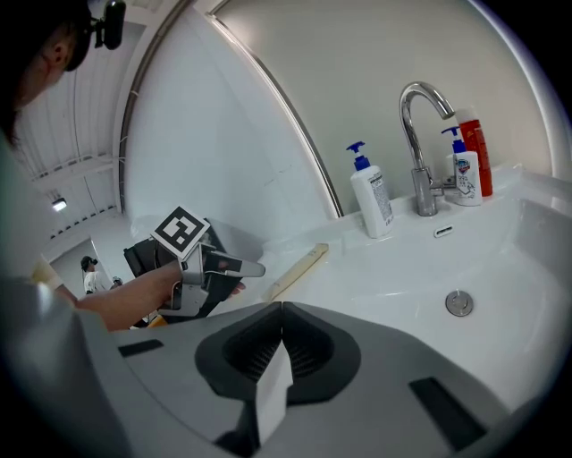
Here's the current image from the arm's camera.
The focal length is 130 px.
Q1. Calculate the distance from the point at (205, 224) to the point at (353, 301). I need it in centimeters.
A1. about 31.3 cm

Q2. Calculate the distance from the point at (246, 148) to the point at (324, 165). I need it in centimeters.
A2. about 28.4 cm

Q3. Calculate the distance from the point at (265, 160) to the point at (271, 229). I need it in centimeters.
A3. about 23.7 cm

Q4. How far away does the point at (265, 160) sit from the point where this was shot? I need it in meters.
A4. about 0.390 m

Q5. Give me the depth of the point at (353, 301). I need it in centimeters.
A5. about 25.2 cm

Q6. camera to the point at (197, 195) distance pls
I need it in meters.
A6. about 0.597 m

